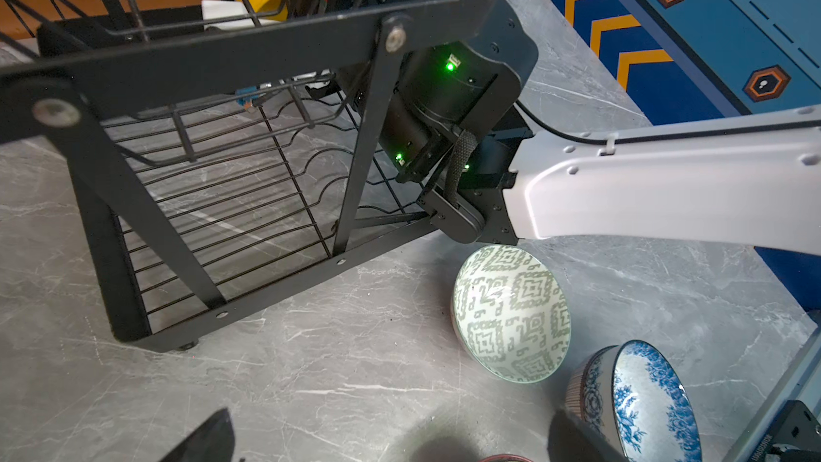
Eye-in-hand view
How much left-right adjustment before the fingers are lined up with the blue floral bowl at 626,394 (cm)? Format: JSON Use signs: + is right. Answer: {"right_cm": 23.3}
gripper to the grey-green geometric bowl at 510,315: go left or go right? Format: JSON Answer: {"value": "right"}
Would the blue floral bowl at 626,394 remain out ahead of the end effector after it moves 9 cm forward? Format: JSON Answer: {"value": true}
